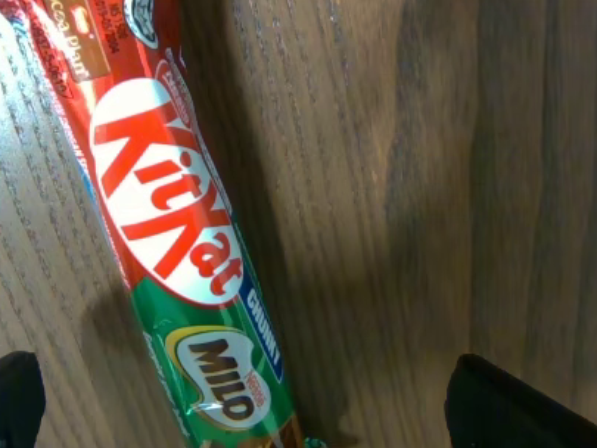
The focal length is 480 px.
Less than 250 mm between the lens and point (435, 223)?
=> yes
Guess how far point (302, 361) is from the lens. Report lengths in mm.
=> approximately 121 mm
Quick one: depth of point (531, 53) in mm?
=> approximately 104 mm
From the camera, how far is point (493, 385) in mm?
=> approximately 83 mm
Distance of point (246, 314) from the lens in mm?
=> approximately 87 mm
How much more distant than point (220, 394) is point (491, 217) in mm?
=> approximately 28 mm
